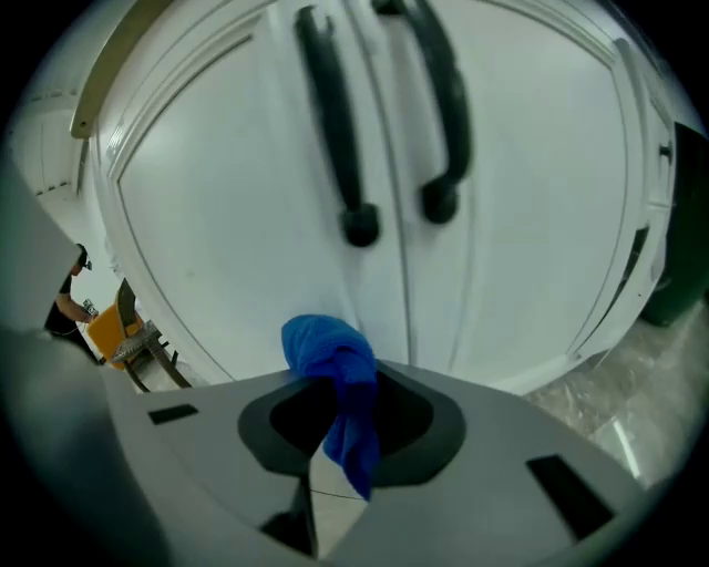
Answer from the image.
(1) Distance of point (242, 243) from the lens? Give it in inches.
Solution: I'd say 3.5 inches.
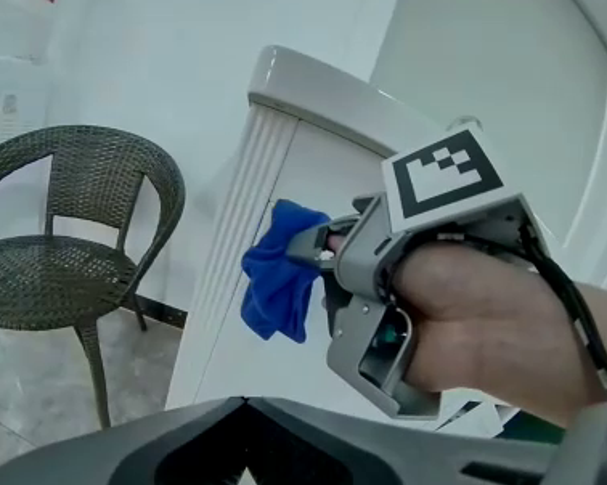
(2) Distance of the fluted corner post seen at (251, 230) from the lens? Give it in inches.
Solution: I'd say 11.0 inches.
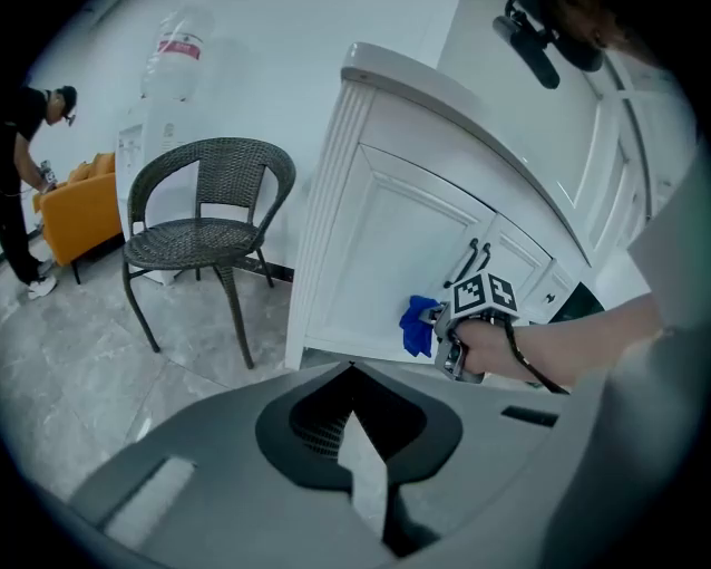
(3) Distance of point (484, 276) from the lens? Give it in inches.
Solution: I'd say 8.3 inches.
